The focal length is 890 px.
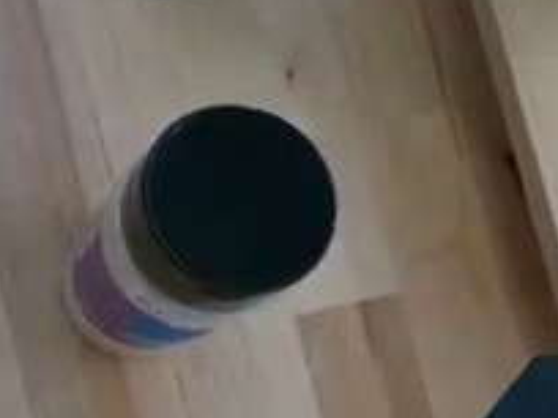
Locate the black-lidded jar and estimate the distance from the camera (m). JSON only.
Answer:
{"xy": [209, 222], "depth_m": 0.200}

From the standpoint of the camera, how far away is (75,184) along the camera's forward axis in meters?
0.307

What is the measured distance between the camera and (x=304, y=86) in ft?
1.132

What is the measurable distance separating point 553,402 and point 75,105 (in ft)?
0.827

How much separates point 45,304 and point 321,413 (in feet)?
0.317

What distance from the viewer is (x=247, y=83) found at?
1.104 ft

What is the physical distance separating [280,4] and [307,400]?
0.492 ft

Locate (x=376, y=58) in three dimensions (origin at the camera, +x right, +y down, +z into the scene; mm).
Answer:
(40, -60, 359)

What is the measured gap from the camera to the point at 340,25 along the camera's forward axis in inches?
14.06

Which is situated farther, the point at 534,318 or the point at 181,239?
the point at 534,318

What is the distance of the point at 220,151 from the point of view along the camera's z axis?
206 mm

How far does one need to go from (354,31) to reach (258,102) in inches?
2.10

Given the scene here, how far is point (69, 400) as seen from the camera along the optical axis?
0.290 m

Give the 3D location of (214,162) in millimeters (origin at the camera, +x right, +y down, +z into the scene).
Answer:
(-13, -10, 204)

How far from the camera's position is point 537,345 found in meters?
0.352

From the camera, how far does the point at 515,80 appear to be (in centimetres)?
32.5

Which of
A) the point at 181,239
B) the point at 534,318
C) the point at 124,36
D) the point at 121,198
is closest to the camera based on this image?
the point at 181,239

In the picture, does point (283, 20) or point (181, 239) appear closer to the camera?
point (181, 239)
